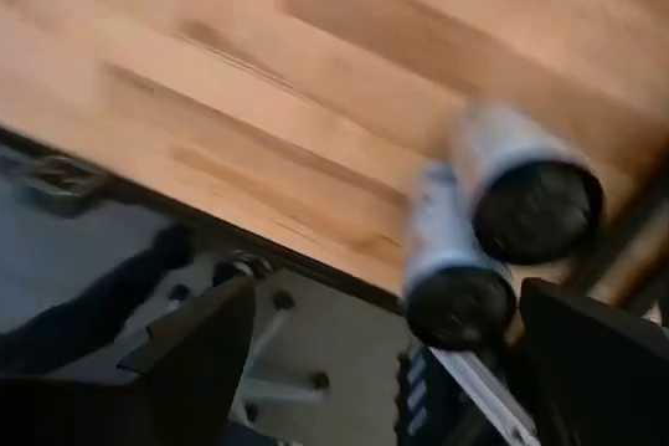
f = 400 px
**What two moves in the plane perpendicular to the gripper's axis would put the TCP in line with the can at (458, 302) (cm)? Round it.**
right 4 centimeters, down 5 centimeters

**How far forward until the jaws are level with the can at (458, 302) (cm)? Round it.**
7 centimeters

